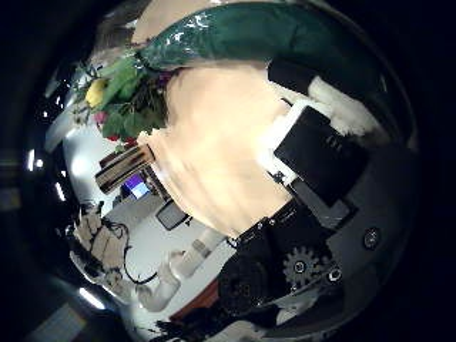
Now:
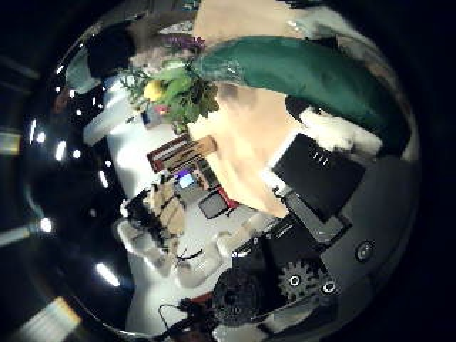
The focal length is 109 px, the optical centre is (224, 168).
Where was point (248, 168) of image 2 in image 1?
[187, 184]
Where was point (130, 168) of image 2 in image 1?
[84, 178]
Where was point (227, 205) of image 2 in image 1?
[185, 214]
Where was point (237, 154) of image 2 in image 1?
[173, 167]
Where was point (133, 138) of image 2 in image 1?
[88, 144]
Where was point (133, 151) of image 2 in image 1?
[87, 159]
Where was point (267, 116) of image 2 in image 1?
[192, 116]
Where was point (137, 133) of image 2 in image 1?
[92, 138]
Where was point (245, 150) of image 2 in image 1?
[179, 163]
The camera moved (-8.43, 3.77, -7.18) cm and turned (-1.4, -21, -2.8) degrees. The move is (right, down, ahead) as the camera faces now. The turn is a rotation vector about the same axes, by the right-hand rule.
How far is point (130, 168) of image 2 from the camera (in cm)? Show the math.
Same point in image 1: (84, 178)
Lens distortion: too large to triangulate
Depth by eye ~ 317.8 cm
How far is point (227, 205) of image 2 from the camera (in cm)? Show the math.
Same point in image 1: (185, 214)
Lens distortion: small
With the camera's turn undone = (185, 214) rotated by (1.4, 21, 2.8) degrees = (225, 207)
Parallax in x = 225 - 227 = -2 px, too small to triangulate
Depth by eye ~ 193.4 cm
